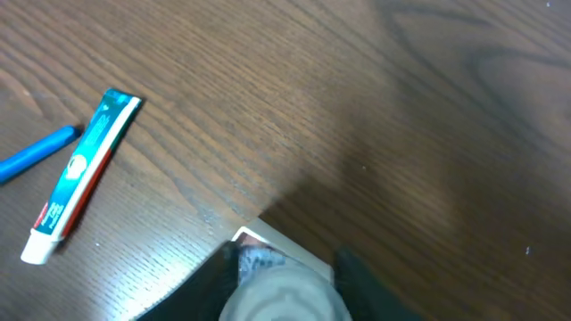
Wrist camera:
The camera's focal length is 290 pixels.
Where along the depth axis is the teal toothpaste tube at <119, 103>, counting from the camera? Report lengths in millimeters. The teal toothpaste tube at <119, 103> appears at a camera distance of 240 mm.
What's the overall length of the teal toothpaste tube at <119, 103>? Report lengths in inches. The object referred to as the teal toothpaste tube at <119, 103> is roughly 5.7 in long.
